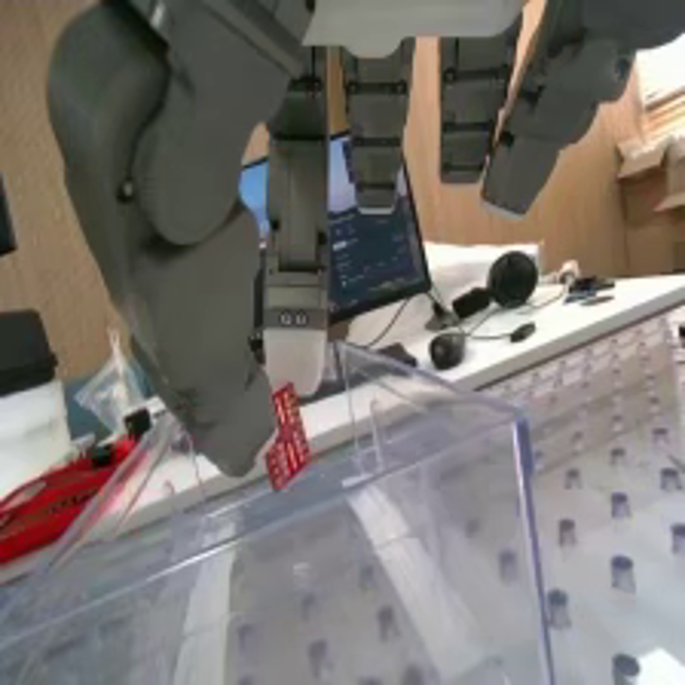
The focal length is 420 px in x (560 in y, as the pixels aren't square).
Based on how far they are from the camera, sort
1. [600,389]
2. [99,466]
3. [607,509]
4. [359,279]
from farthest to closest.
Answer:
1. [359,279]
2. [99,466]
3. [600,389]
4. [607,509]

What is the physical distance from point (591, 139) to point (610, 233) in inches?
20.71

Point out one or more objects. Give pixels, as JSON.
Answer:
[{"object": "clear container", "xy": [444, 536]}, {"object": "red board", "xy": [285, 460]}]

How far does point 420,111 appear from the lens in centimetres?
258.6

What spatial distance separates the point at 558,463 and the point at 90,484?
64.9 centimetres

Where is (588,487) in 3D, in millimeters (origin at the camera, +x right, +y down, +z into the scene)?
(102, 47, 176)

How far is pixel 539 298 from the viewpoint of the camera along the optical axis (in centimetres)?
100.1

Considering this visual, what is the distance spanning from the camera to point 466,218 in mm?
2684

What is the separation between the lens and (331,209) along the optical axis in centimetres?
96.7

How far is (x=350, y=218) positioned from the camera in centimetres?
96.7

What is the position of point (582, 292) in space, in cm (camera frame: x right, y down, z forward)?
(51.2, -8.1, 90.6)

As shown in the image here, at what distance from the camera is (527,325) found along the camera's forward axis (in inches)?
29.27

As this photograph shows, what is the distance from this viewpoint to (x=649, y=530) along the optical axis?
0.144 m

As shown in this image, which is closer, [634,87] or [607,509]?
[607,509]

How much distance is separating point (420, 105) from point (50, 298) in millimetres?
2302

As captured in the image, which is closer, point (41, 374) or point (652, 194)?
point (41, 374)

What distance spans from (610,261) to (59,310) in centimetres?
357.7

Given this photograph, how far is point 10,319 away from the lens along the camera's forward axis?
94.3 cm
